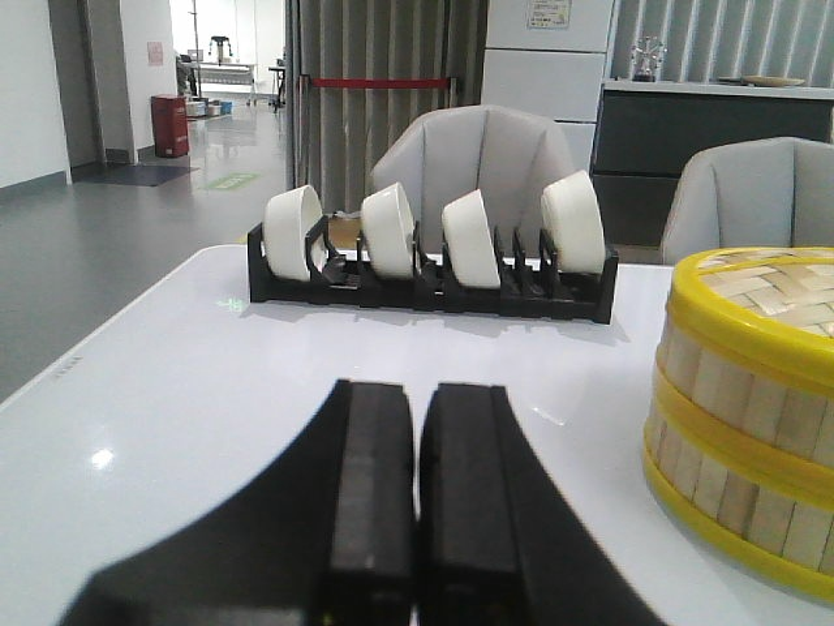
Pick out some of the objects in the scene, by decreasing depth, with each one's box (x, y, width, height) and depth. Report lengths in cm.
gray chair: [371, 106, 205, 146]; 149.9 cm
gray chair: [661, 137, 173, 128]; 105.4 cm
black cup rack: [248, 216, 371, 107]; 71.0 cm
white cup: [361, 183, 53, 96]; 70.0 cm
white cup: [263, 185, 64, 97]; 69.8 cm
white cup: [442, 189, 58, 101]; 68.4 cm
white cup: [541, 171, 65, 103]; 67.7 cm
yellow round woven container: [644, 248, 190, 353]; 35.6 cm

